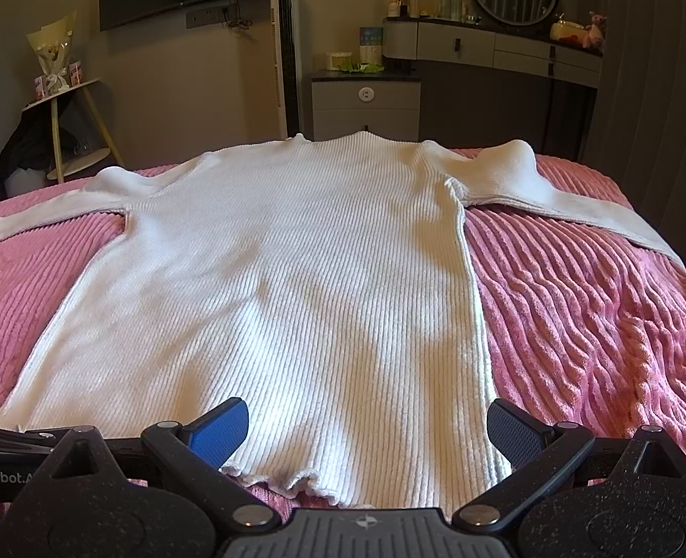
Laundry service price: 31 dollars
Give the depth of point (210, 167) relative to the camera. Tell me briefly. Relative to the camera, point (210, 167) sits at a depth of 550 millimetres.
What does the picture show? A white ribbed sweater is spread out on a pink bed in a bedroom, with a black gripper in the foreground.
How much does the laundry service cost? 31 dollars
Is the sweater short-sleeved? No, the sweater has long sleeves.
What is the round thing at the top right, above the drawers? It is a mirror.
